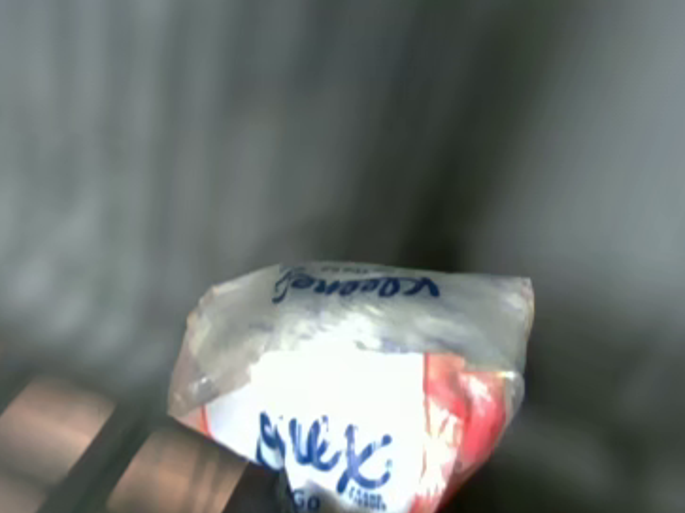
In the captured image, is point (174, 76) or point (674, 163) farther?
point (174, 76)

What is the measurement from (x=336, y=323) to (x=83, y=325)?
0.300ft

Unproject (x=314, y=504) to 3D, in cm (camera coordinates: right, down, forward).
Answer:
(-0.3, 2.7, 6.9)

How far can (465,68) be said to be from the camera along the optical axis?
0.324ft

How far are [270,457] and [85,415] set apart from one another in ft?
0.27

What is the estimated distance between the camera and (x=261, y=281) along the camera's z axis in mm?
92

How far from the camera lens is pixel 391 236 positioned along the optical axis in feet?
0.39

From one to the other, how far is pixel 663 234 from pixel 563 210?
17 mm

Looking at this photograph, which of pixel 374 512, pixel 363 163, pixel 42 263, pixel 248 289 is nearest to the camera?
pixel 374 512

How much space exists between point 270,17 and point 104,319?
0.272 ft

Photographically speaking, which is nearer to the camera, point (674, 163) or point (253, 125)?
point (674, 163)

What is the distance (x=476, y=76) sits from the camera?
99mm

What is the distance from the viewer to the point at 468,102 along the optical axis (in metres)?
0.10

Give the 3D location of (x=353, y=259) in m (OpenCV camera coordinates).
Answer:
(0.002, 0.000, 0.122)

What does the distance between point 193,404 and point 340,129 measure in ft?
0.18

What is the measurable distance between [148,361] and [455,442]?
3.70 inches

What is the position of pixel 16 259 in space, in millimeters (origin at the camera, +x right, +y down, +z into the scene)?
(-77, 0, 148)

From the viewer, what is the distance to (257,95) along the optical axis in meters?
0.11

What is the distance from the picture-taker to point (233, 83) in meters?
0.11

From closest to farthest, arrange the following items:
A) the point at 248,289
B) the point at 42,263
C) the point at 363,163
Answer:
the point at 248,289 → the point at 363,163 → the point at 42,263

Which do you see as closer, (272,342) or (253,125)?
(272,342)

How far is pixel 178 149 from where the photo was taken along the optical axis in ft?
0.41

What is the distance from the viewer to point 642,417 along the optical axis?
0.391ft
